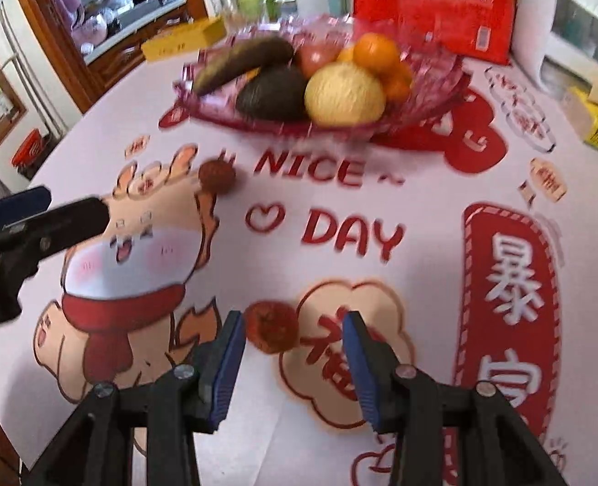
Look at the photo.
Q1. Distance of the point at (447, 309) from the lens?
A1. Approximately 15.9 centimeters.

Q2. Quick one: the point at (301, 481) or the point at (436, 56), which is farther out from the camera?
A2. The point at (436, 56).

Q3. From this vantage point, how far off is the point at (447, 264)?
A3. Approximately 17.4 centimeters.

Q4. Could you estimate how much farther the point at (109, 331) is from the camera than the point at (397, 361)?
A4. Approximately 9.0 centimeters.

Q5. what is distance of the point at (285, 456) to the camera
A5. Approximately 12.7 centimeters.

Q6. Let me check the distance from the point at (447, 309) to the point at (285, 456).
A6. Approximately 13.5 centimeters.

